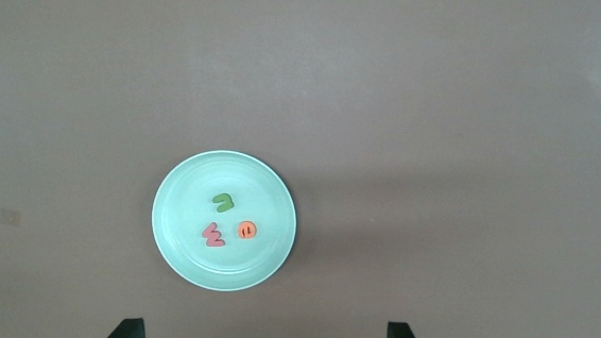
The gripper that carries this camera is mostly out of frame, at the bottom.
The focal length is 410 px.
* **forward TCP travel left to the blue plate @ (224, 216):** 416 millimeters
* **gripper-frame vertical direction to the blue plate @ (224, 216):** down
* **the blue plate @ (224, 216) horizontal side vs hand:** left
